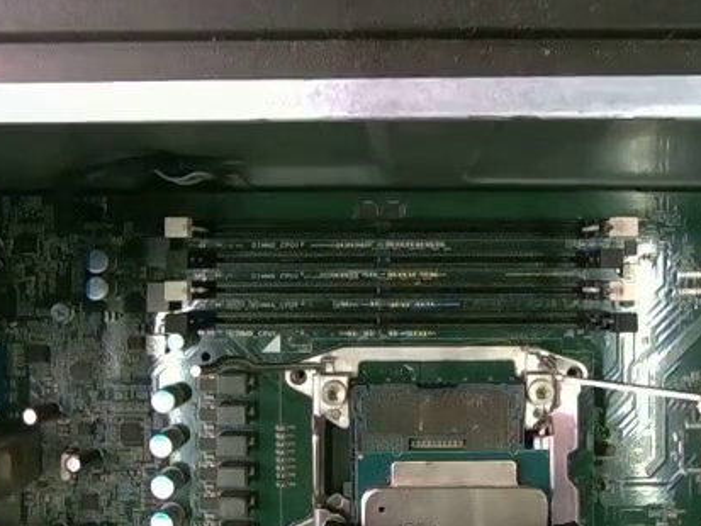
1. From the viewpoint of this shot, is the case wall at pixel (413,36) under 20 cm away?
Yes
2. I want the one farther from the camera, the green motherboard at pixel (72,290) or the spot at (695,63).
The more distant is the green motherboard at pixel (72,290).
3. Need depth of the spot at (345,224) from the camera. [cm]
Roughly 23.0 cm.
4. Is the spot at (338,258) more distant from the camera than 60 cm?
No
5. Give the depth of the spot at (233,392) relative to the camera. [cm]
I'd estimate 23.1 cm.
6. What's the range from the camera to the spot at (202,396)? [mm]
It's about 234 mm away.
